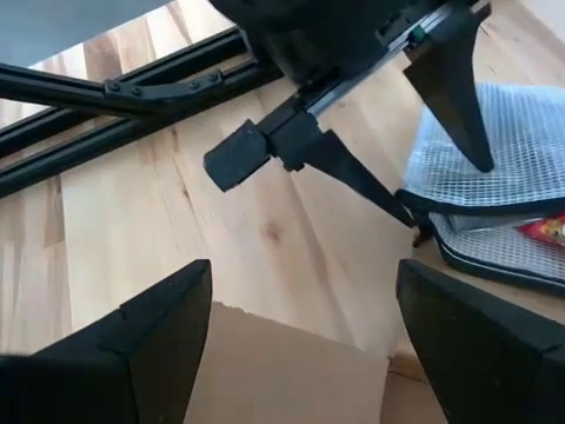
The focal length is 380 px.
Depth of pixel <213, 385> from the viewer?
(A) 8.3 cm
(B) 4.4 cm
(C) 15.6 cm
C
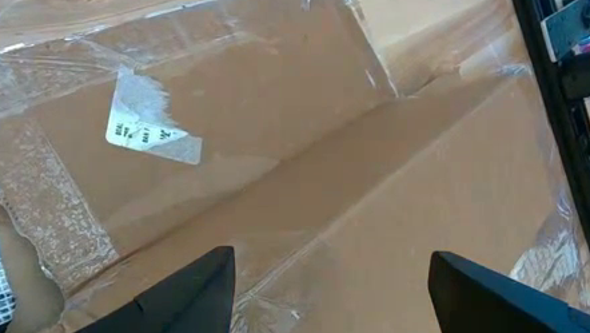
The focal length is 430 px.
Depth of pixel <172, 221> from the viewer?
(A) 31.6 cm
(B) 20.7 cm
B
